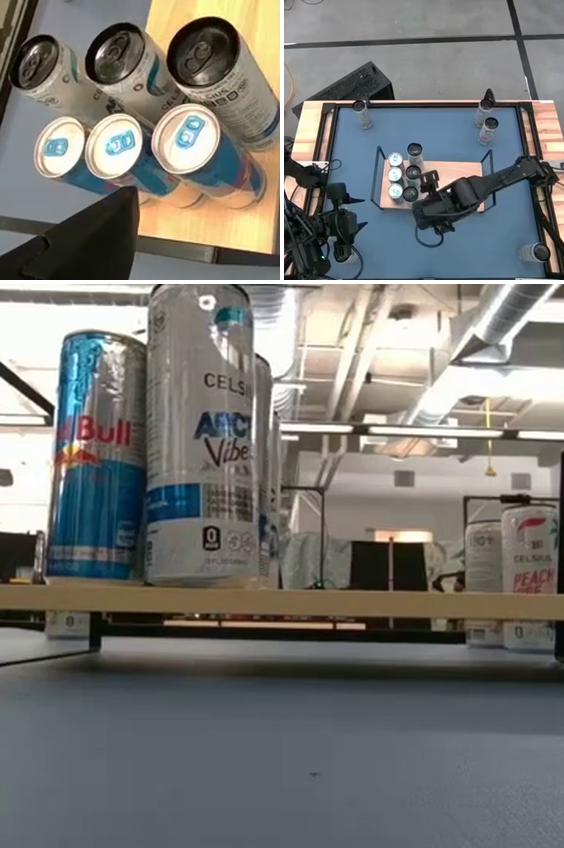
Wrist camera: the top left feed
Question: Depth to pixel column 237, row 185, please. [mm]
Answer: About 300 mm from the camera.

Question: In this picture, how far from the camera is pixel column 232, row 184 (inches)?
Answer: It's about 11.5 in away.

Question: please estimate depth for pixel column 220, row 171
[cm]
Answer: I'd estimate 26.8 cm.

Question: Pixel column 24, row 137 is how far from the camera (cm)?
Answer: Pixel column 24, row 137 sits about 61.3 cm away.

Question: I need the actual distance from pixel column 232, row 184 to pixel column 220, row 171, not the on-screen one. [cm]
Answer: approx 3.1 cm

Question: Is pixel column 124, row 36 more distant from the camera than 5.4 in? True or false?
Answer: True.

